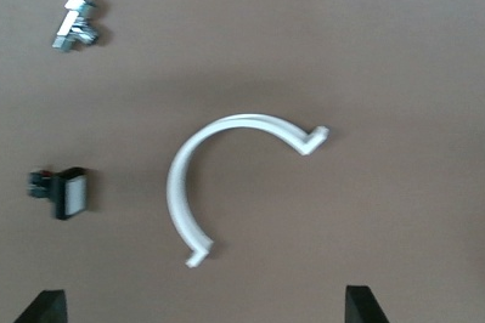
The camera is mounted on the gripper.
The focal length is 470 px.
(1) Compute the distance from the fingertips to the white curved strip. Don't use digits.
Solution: Two hundred eighty-six millimetres
